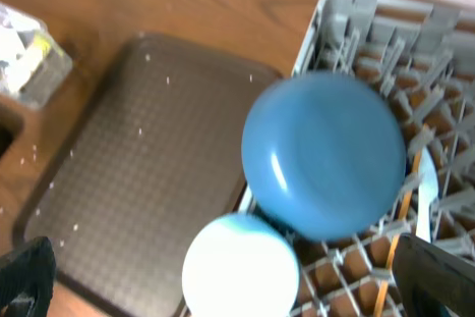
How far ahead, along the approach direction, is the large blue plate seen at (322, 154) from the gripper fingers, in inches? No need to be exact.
~9 in
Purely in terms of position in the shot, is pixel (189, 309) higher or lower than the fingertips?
lower
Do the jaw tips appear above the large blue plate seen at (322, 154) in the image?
no
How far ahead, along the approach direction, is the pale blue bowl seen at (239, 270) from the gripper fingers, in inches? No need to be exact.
~6 in
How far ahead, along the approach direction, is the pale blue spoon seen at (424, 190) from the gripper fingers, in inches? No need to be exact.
~11 in
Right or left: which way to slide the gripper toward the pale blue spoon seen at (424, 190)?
right
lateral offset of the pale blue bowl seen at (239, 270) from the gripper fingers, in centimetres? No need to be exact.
1 cm right
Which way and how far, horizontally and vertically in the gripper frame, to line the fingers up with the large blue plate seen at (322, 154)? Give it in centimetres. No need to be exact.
10 cm right, then 8 cm down
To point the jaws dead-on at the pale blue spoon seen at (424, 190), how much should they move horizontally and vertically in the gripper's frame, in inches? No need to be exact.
9 in right, then 6 in down
